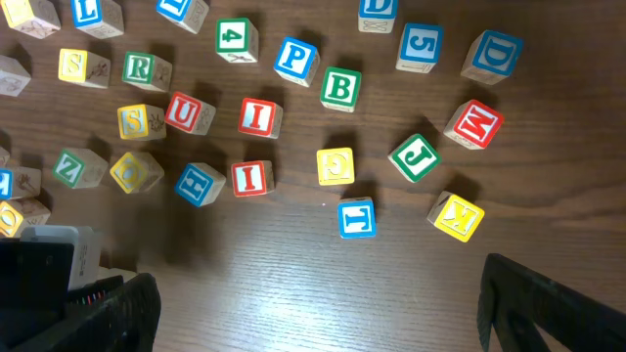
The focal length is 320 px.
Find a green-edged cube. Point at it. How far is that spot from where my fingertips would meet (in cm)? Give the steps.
Where the fingertips would meet: pixel (309, 290), depth ≈ 9.5 cm
Green-edged cube: pixel (414, 156), depth ≈ 25.9 cm
Ahead = object depth - fingertip depth = 25.9 - 9.5 = 16.4 cm
Right of the fingertips ≈ 8.5 cm
Down from the fingertips ≈ -4.9 cm
Total distance = sqrt(ahead^2 + right^2 + down^2) = sqrt(16.4^2 + 8.5^2 + (-4.9)^2) = 19.1 cm
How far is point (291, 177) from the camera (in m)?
0.306
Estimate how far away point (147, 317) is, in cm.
8.8
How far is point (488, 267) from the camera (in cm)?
9.1
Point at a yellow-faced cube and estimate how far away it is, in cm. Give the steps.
Position in the image: (335, 160)
Opposite edges: (334, 148), (337, 184)
Size in pixels = sqrt((337 - 334)^2 + (184 - 148)^2) = 36 px
True size ≈ 3.1 cm
Distance from the camera = focal length * true size / size in pixels = 320 * 3.1 / 36 = 27.6 cm
